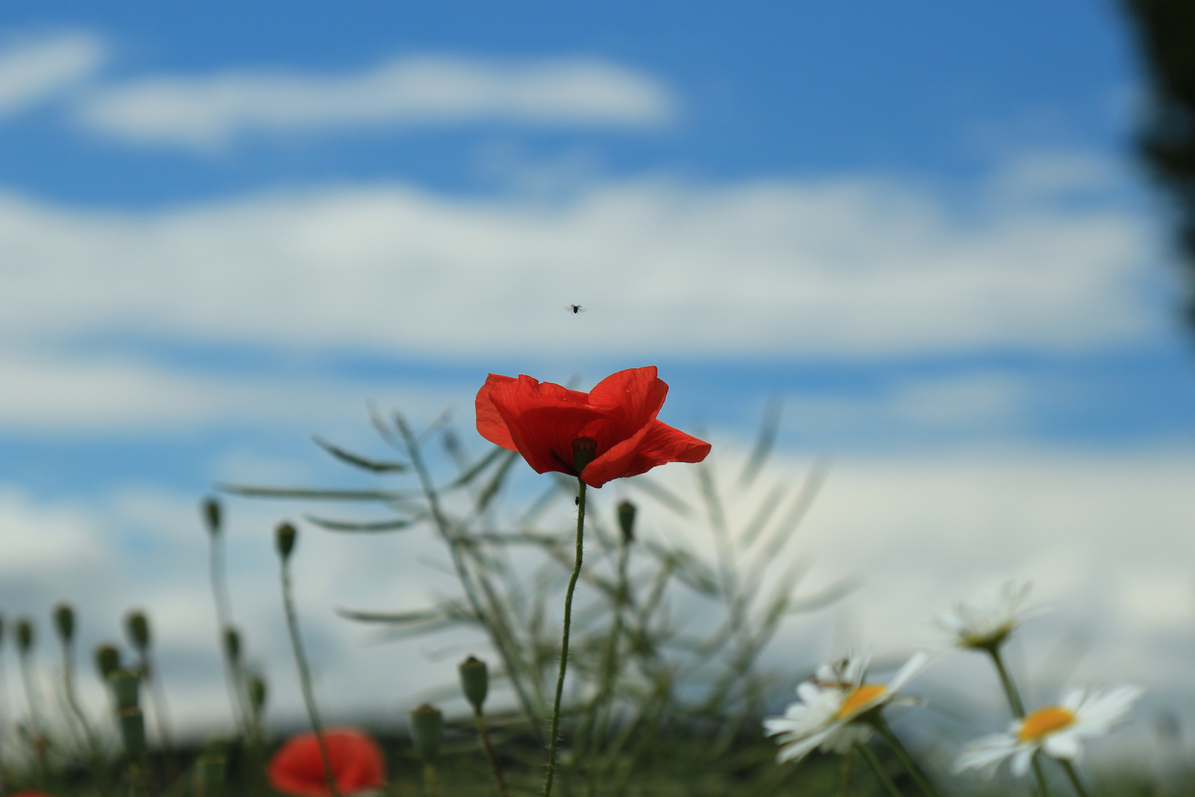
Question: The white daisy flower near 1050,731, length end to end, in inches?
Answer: 2.0 inches

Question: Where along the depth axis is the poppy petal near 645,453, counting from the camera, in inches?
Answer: 17.4 inches

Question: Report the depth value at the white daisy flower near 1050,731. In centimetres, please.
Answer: 42.4 centimetres

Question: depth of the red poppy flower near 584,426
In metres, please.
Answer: 0.432 metres

